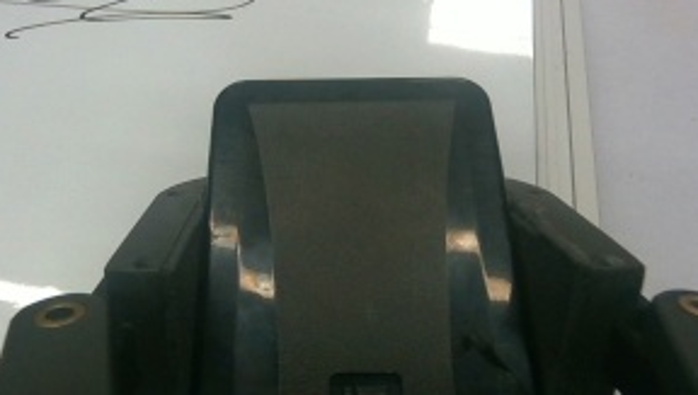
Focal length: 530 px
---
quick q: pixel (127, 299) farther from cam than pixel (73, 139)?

no

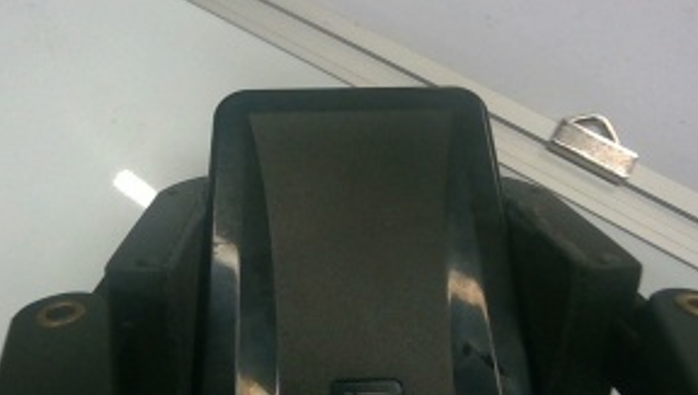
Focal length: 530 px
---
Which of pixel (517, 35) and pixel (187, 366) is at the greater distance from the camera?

pixel (517, 35)

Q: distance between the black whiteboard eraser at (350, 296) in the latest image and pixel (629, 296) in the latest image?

about 37mm

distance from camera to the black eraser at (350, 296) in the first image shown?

about 75mm

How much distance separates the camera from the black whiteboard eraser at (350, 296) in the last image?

about 76mm

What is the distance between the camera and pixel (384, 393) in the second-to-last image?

about 68mm

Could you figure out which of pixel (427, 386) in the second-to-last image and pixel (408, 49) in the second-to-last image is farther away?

pixel (408, 49) in the second-to-last image

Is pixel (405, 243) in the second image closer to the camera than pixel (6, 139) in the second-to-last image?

yes

